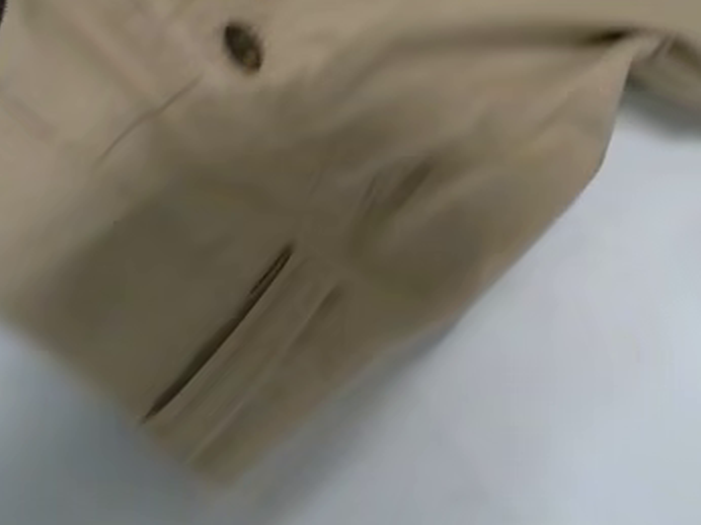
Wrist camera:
Pick the farther one: the spot at pixel x=627, y=234 or the spot at pixel x=341, y=459.
That would be the spot at pixel x=627, y=234.

What's the camera depth reading for the spot at pixel x=59, y=376?
About 0.206 m from the camera.

Estimate how far from the lens the spot at pixel x=568, y=513 is.
0.253 m from the camera.

between the spot at pixel x=146, y=505 and the spot at pixel x=574, y=501 which is further from camera
The spot at pixel x=574, y=501 lies farther out.

